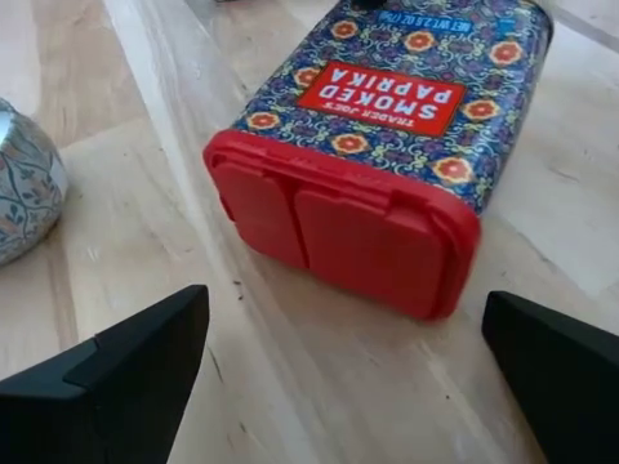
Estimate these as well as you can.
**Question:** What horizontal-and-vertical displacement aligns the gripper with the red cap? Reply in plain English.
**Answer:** Move 0.004 m to the left and 0.023 m up.

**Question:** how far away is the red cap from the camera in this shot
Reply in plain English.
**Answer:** Roughly 0.095 m.

